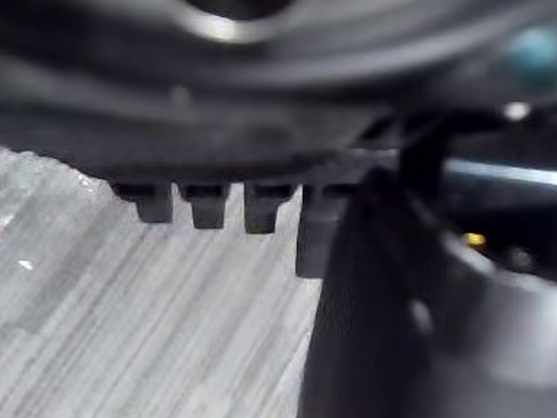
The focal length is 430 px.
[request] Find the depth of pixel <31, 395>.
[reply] About 55.7 centimetres from the camera.
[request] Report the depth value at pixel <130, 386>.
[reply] Roughly 62.8 centimetres from the viewpoint.
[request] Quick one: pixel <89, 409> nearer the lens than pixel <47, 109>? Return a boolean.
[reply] False
